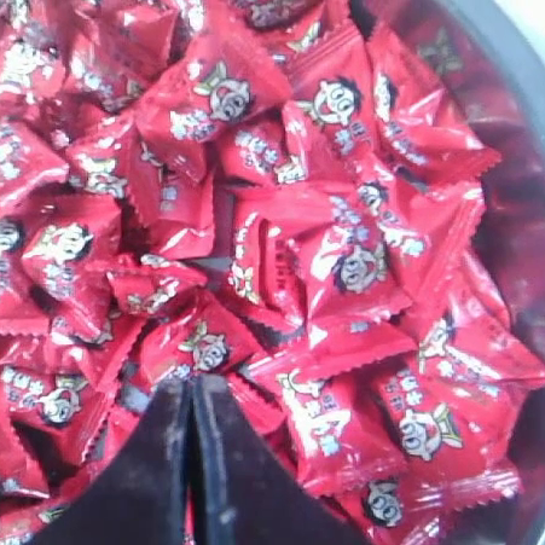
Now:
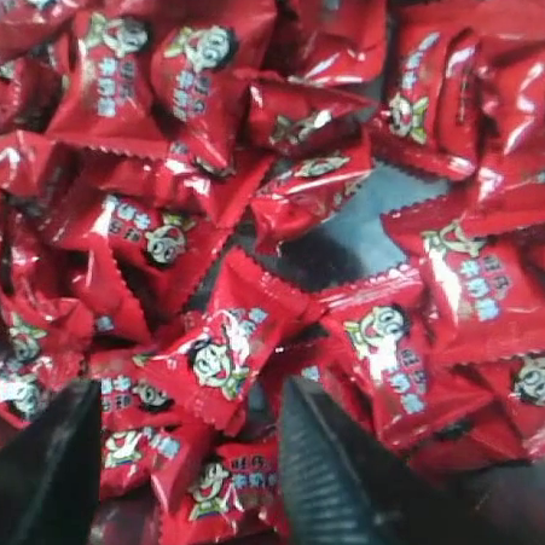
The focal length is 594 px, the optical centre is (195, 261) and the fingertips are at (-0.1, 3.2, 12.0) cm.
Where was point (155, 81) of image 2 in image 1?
[29, 272]
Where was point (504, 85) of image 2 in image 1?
[304, 258]
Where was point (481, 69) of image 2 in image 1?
[289, 242]
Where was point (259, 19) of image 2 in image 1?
[107, 217]
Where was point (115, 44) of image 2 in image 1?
out of view
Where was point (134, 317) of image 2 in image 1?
[36, 476]
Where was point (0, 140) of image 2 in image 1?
out of view
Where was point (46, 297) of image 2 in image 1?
out of view
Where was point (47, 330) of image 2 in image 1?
out of view
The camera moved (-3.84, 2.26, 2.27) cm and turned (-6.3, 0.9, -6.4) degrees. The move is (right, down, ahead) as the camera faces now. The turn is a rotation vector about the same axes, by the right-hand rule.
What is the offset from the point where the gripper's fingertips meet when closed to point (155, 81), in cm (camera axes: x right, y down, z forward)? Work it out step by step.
Match in image 1: (29, 272)
Lens distortion: small
Without the rotation = (29, 272) rotated by (6.3, -0.9, 6.4) degrees = (21, 187)
Parallax in x = 21 − 155 = -134 px
Pixels from centre = 21 − 195 = -174 px
Depth = (focal length × move right − pixels from centre × move ahead) / parallax = (594 × (-3.84) − (-174) × 2.27) / (-134) = (-2280.96 − (-394.98)) / (-134) = -1885.98 / (-134) = 14.1 cm
Right of the camera = (x − centre x) × depth / focal length = (155 − 195) × 14.1 / 594 = -0.9 cm
Down from the camera = (y − centre y) × depth / focal length = (81 − 261) × 14.1 / 594 = -4.3 cm
From the fingertips = (right, down, depth) − fingertips = (-0.9, -4.3, 14.1) − (-0.1, 3.2, 12.0) = (-0.8, -7.5, 2.1) cm
Between the fingers? no
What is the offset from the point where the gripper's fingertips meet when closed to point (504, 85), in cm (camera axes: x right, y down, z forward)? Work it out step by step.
Match in image 1: (304, 258)
Lens distortion: small
Without the rotation = (304, 258) rotated by (6.3, -0.9, 6.4) degrees = (298, 204)
Parallax in x = 298 − 504 = -206 px
Pixels from centre = 298 − 195 = 103 px
Depth = (focal length × move right − pixels from centre × move ahead) / parallax = (594 × (-3.84) − 103 × 2.27) / (-206) = (-2280.96 − 233.81) / (-206) = -2514.77 / (-206) = 12.2 cm
Right of the camera = (x − centre x) × depth / focal length = (504 − 195) × 12.2 / 594 = 6.3 cm
Down from the camera = (y − centre y) × depth / focal length = (85 − 261) × 12.2 / 594 = -3.6 cm
From the fingertips = (right, down, depth) − fingertips = (6.3, -3.6, 12.2) − (-0.1, 3.2, 12.0) = (6.4, -6.8, 0.2) cm
Between the fingers? no
